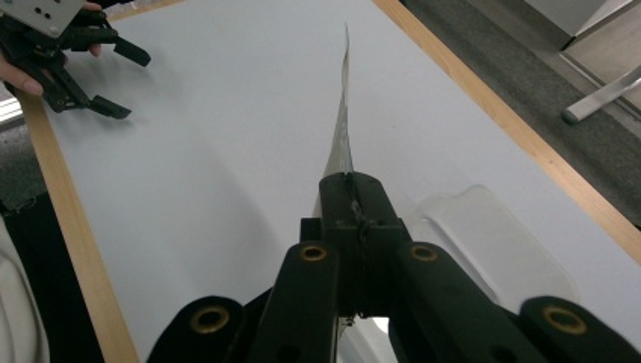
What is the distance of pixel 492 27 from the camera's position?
152.2 cm

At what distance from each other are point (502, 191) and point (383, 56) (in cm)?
25.3

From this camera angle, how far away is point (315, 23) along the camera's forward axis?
0.508 metres

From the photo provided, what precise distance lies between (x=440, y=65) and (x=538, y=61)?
127.6cm

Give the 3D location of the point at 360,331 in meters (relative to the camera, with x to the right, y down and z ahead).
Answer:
(0.040, 0.150, 0.325)

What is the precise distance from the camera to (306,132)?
1.390 ft

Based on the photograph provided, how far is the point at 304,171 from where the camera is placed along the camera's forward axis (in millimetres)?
401

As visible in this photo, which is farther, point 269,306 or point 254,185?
point 254,185

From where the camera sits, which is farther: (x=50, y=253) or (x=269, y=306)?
(x=50, y=253)

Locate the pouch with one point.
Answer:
(343, 127)

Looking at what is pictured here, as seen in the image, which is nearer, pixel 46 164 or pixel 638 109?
pixel 46 164

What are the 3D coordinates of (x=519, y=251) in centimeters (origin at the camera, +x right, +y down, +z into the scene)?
(22.6, 8.0, 37.1)

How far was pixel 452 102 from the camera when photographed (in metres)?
0.464

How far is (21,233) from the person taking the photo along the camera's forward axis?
43.9 cm

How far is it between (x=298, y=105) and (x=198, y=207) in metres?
0.185

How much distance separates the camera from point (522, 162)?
433mm

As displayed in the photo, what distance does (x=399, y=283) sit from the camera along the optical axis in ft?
0.231

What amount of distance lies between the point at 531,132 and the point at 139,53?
544 millimetres
